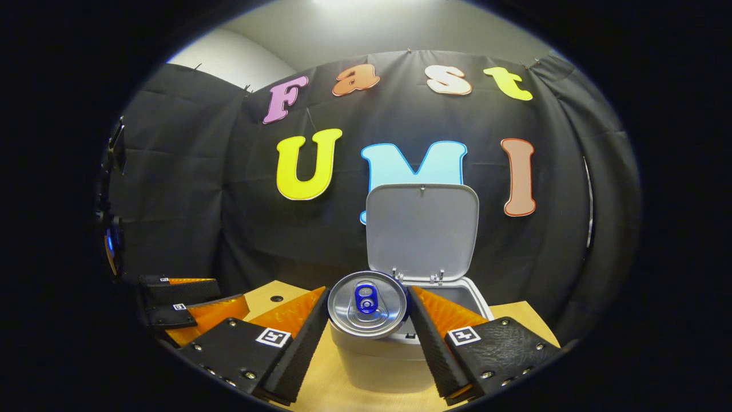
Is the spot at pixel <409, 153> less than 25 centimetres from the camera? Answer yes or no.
No

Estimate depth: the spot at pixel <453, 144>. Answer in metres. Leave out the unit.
0.48

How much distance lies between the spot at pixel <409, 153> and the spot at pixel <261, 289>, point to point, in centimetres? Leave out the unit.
86

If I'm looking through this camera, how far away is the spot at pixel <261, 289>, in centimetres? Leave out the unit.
64

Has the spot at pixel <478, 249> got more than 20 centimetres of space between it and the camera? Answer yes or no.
Yes

